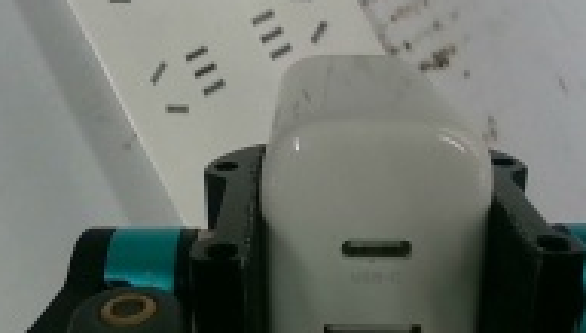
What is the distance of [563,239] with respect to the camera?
8.2 centimetres

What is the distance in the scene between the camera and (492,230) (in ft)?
0.30

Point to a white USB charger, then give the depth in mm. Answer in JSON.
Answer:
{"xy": [376, 300], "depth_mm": 93}

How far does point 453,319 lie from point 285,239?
27mm

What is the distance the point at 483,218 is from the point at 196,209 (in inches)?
5.62

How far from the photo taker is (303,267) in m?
0.09

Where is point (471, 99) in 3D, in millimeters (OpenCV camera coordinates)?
(66, -25, 247)

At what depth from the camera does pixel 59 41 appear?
252 mm

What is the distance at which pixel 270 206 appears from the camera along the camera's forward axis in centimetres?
9.1

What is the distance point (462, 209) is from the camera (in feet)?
0.29

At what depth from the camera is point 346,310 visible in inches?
3.68

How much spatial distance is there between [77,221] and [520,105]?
0.17m

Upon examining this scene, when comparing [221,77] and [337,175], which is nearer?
[337,175]

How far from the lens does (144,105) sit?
223 millimetres

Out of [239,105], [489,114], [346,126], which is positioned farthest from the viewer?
[489,114]

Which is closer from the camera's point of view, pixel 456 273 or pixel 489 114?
pixel 456 273

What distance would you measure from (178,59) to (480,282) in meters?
0.15

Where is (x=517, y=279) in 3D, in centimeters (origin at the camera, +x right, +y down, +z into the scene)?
(2.8, 1.4, 8.4)
